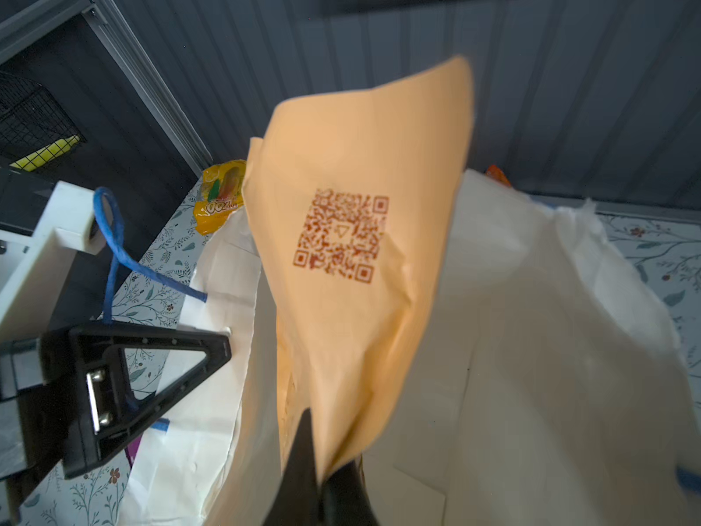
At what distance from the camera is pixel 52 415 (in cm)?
12.4

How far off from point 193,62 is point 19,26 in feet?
0.817

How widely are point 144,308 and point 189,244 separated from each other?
15.1cm

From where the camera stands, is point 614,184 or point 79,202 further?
point 614,184

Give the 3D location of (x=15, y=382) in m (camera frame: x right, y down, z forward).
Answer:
(-0.137, 0.046, 0.107)

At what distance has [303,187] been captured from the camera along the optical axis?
8.9cm

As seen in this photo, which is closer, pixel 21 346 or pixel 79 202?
pixel 21 346

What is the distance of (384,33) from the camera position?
1.357 ft

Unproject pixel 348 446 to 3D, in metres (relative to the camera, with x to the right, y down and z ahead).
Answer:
(-0.001, 0.042, 0.074)

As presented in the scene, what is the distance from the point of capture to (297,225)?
3.55 inches

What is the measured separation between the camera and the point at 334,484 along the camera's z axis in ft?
0.218

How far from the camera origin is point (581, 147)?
466 mm

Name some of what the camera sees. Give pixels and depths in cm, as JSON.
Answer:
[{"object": "orange-tan paper sheet", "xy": [362, 159], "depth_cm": 8.2}]

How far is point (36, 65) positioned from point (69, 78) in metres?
0.045

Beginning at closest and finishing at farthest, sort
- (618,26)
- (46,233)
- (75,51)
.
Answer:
(46,233) → (618,26) → (75,51)

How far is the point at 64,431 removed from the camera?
0.425ft

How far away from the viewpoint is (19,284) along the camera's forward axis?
12.5 cm

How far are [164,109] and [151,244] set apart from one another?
29.1cm
